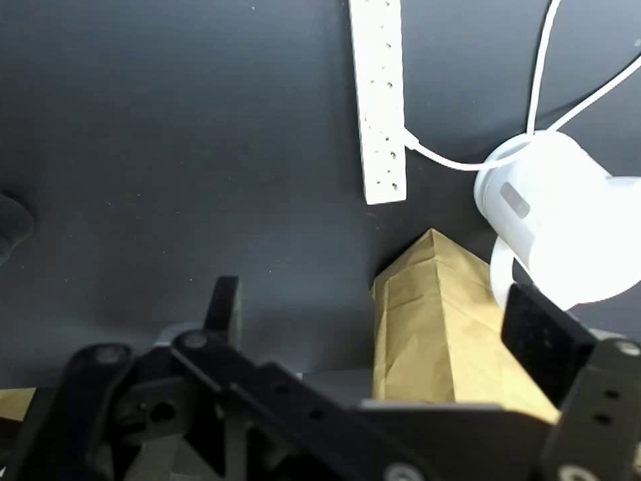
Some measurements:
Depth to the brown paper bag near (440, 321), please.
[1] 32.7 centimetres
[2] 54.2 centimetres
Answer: [2] 54.2 centimetres
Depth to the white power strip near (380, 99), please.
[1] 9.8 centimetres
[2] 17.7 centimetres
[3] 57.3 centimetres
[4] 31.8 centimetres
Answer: [3] 57.3 centimetres
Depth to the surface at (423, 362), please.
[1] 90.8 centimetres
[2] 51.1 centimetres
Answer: [2] 51.1 centimetres
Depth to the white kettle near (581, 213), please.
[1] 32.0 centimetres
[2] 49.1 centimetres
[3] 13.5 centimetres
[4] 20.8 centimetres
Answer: [2] 49.1 centimetres
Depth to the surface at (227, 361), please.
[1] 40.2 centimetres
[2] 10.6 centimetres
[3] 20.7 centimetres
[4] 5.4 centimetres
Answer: [2] 10.6 centimetres
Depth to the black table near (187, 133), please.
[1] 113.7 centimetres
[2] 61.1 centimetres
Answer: [2] 61.1 centimetres
